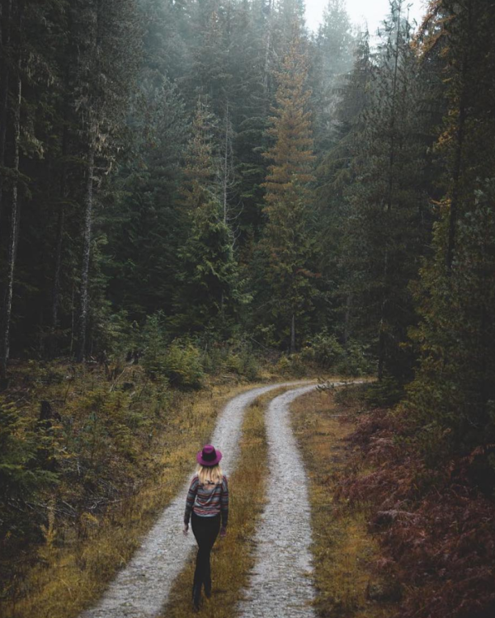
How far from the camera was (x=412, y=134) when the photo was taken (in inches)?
926

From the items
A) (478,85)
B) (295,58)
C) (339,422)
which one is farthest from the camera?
(295,58)

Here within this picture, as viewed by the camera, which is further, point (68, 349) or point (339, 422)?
point (68, 349)

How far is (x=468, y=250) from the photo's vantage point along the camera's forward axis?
31.7 ft

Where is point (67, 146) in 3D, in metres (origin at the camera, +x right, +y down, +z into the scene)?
(-9.36, -8.42, 24.50)

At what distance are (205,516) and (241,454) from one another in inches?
371

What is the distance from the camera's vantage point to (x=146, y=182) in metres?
45.6

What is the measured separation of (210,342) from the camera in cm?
3743

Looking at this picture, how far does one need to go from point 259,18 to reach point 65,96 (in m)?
66.4

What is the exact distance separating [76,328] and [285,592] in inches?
826

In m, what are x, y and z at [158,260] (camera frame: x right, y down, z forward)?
(-8.35, -4.56, 44.31)

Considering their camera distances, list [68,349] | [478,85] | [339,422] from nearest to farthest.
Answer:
[478,85] < [339,422] < [68,349]

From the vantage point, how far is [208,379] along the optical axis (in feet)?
99.8

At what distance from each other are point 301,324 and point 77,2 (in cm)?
3063

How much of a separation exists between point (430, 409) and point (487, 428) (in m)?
1.46

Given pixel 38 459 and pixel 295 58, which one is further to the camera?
pixel 295 58

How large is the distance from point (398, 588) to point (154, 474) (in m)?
8.45

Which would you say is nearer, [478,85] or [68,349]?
[478,85]

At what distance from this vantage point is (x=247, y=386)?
3274 cm

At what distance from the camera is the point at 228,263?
130 feet

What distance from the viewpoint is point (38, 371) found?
64.5 ft

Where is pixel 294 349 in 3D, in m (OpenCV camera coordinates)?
(4.45, 3.83, 44.58)

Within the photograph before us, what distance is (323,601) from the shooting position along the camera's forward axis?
24.2 feet
